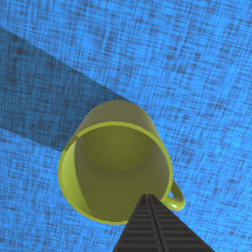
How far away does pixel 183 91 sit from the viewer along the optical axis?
0.799 feet

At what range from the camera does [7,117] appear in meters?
0.249

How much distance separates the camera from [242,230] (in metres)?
0.297

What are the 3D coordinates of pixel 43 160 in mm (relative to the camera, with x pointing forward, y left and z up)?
(265, 102, -43)

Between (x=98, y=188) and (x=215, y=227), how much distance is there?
180 mm

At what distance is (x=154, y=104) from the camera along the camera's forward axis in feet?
0.810

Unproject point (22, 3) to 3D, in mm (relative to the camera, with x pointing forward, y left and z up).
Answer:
(216, 105, 124)

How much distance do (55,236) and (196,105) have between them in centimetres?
25.5

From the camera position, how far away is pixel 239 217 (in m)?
0.291

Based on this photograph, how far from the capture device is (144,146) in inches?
10.12

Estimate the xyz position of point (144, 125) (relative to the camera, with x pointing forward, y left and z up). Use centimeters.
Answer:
(16.9, -1.4, 0.0)

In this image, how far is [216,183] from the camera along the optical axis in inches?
10.89

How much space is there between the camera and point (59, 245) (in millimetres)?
302

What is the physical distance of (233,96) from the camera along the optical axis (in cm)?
24.6
